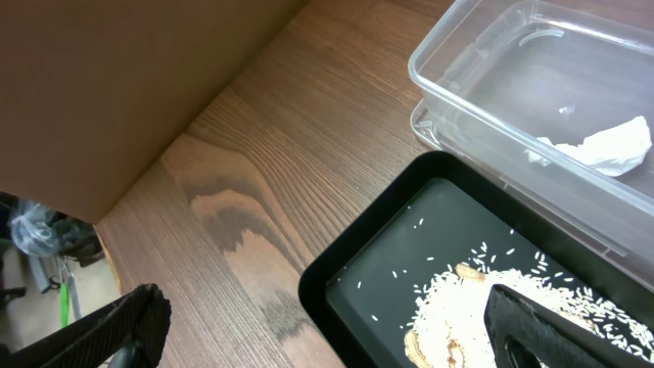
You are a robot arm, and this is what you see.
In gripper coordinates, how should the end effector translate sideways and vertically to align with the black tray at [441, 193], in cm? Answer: 11.0 cm to the right, 7.6 cm down.
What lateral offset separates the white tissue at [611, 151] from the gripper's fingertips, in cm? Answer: 21.6 cm to the right.
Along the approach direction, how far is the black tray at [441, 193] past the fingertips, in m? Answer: Approximately 0.212 m.
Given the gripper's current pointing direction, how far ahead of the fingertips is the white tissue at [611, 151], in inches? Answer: Approximately 6.5 in.
